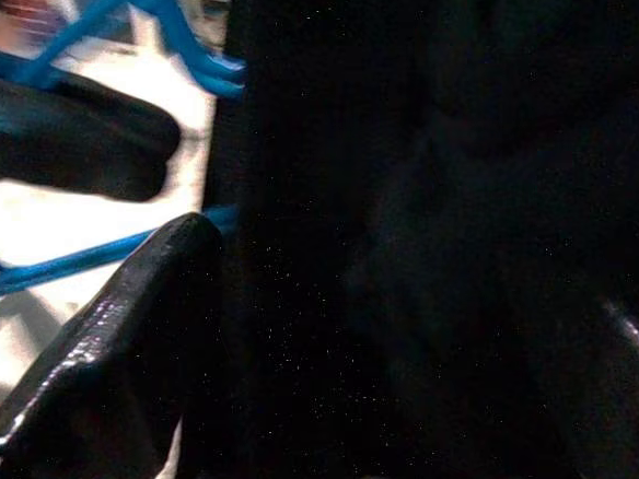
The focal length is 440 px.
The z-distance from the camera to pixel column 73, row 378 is 6cm.
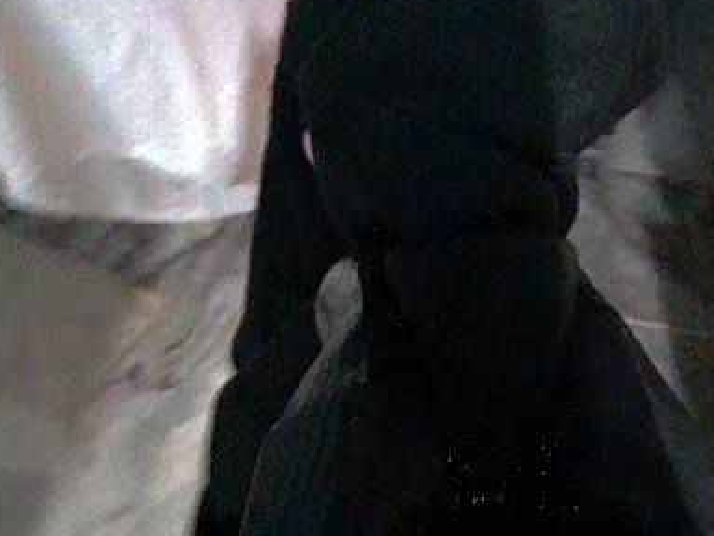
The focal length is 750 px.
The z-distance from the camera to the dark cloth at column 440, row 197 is 7cm.
